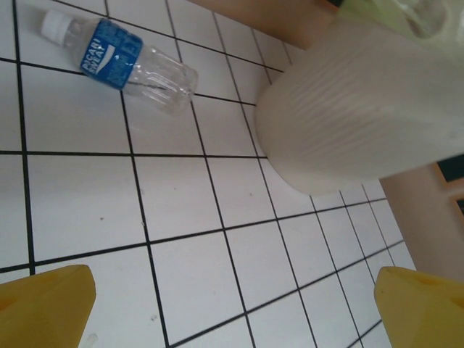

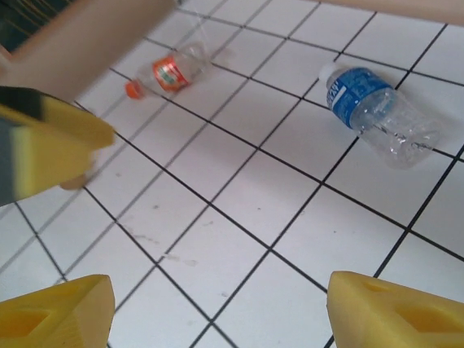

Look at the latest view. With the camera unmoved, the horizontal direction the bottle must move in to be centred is left.
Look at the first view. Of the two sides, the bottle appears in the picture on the left.
